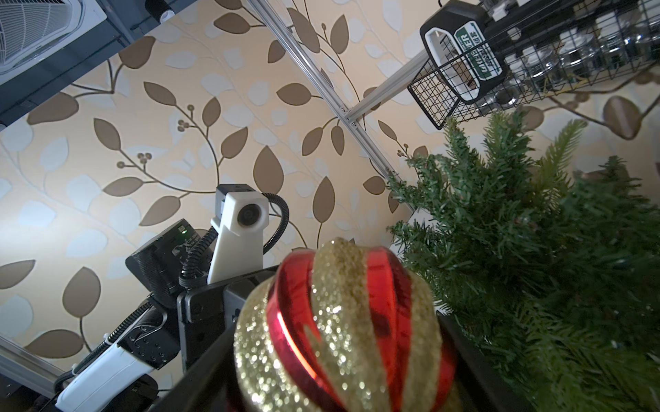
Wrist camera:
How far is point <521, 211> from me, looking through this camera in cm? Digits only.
14.2
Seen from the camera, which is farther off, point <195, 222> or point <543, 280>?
point <195, 222>
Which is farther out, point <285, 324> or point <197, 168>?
point <197, 168>
